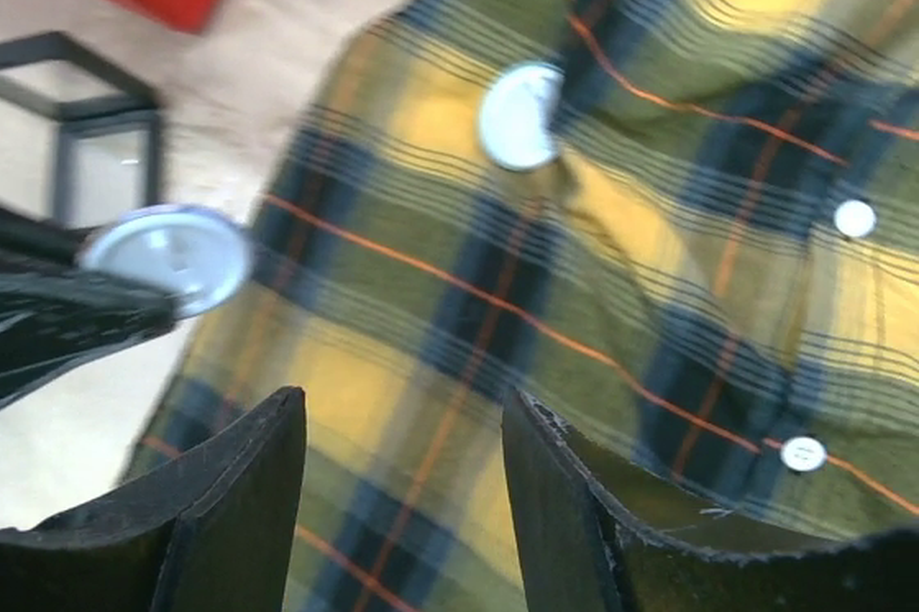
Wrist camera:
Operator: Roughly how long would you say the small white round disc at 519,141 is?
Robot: Looks like 4.0 cm.
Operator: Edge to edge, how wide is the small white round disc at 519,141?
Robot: The small white round disc at 519,141: about 2.8 cm.
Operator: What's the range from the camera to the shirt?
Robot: It's roughly 22.9 cm from the lens.
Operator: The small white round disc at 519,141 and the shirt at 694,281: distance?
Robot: Roughly 8.8 cm in a straight line.
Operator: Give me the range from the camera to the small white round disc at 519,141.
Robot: I'd say 26.2 cm.
